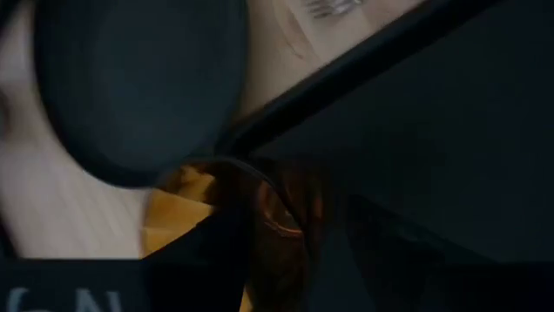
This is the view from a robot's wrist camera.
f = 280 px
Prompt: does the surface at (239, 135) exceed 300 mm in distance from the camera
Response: no

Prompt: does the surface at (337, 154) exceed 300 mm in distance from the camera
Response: no

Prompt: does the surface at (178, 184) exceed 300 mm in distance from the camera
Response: no

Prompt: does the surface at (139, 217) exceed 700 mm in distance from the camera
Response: no

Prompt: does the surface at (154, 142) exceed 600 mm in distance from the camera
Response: no

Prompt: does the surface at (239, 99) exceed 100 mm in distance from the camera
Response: yes

